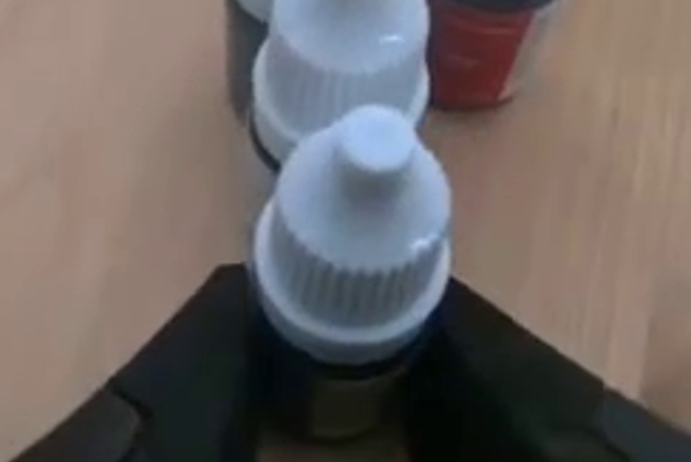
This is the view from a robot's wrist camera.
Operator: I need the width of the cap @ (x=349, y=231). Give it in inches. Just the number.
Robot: 0.6
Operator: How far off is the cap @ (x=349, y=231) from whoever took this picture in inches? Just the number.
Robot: 2.6
